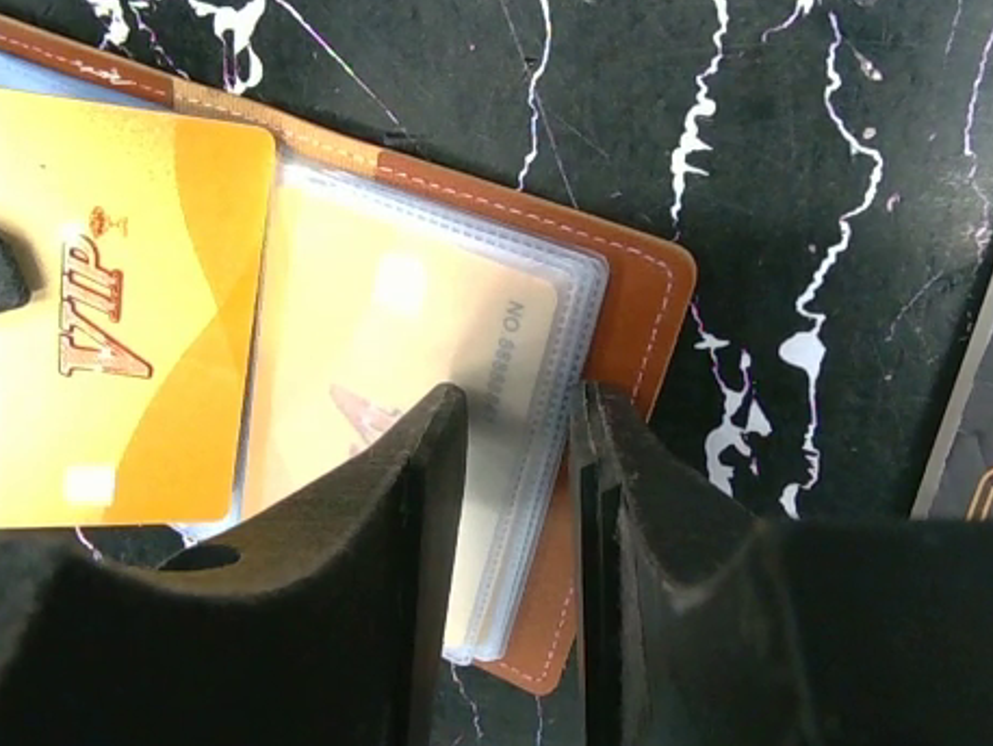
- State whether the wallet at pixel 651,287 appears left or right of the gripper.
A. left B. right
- B
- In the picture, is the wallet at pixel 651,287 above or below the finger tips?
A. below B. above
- B
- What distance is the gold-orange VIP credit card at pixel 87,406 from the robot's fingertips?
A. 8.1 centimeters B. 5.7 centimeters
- A
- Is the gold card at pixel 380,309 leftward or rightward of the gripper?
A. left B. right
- A
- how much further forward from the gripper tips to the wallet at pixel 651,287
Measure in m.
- 0.009 meters.
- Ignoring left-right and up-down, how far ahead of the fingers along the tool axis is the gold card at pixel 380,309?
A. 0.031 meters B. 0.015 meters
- B
